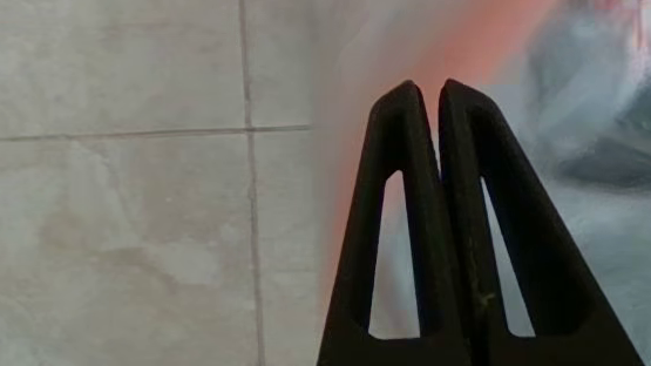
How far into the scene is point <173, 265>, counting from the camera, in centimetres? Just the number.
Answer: 50.6
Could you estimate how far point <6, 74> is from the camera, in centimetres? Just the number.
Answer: 45.7
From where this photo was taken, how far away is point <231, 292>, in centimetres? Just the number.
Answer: 51.5
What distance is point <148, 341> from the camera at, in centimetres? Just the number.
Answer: 52.7
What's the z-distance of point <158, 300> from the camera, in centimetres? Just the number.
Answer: 51.6
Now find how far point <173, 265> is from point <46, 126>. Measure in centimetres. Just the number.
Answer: 11.9
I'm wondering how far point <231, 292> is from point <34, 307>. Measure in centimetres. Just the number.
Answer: 12.9
